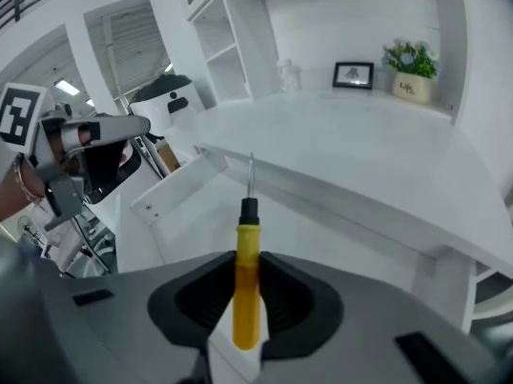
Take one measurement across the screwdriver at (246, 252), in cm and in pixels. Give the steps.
Real size: about 1.8 cm
Edge pixels: (235, 252), (259, 252)
Size in the image = 259 - 235 = 24 px
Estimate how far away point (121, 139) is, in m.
0.13
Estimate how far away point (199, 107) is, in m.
1.04
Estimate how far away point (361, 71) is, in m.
0.37
